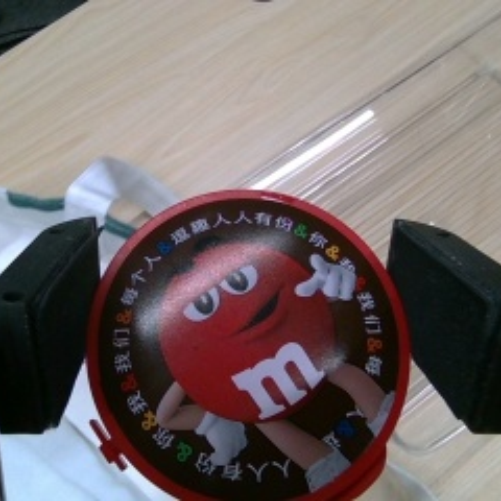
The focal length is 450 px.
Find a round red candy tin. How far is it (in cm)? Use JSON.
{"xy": [247, 362], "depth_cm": 7.4}
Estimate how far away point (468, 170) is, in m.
0.323
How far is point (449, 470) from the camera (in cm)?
26.5
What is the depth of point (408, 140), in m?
0.333
